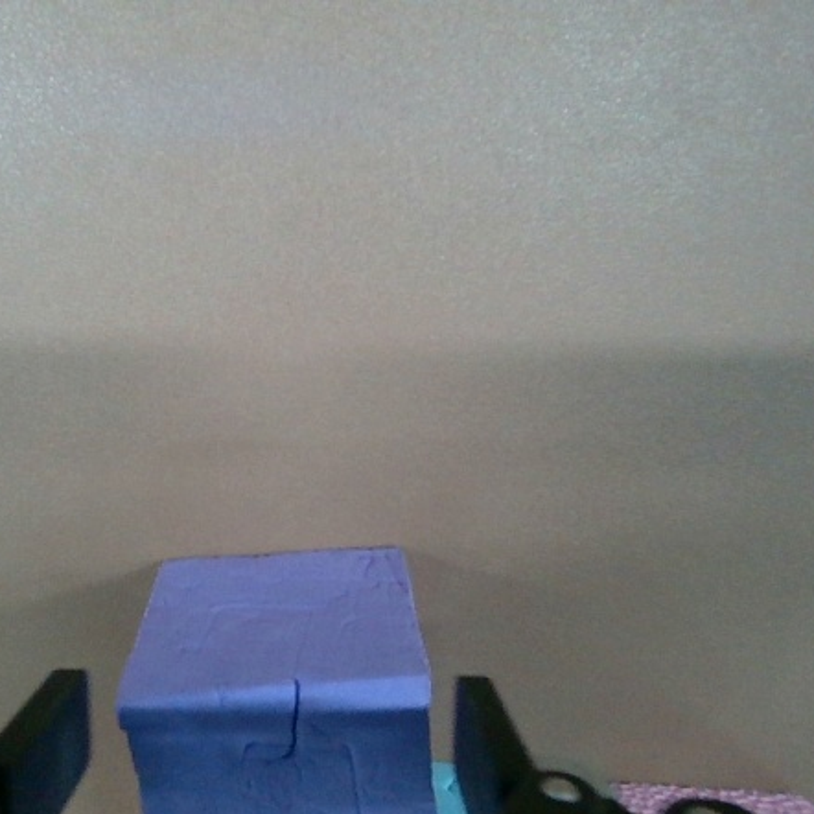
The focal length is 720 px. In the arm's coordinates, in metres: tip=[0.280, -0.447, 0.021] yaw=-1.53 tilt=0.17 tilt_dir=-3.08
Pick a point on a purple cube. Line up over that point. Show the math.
Purple cube: at (275, 711)
Spot straight below the gripper: (272, 719)
Offset right in the picture ~ 0.003 m
Offset up in the picture ~ 0.021 m
Picture right, in the arm's axes = (cos(yaw), sin(yaw)) = (cos(-1.53), sin(-1.53)) = (0.041, -0.999)
Picture up, in the arm's axes = (-sin(yaw), cos(yaw)) = (0.999, 0.041)
Move = offset right * picture right + offset up * picture up = 0.003 * (0.041, -0.999) + 0.021 * (0.999, 0.041) = (0.021, -0.002) m
New position = tip + move = (0.280, -0.447) + (0.021, -0.002) = (0.301, -0.449) m
Length of the move = sqrt(0.021**2 + (-0.002)**2) = 0.021 m
Lined up before the move (within 0.02 m)? 0.021 >= 0.02, so no
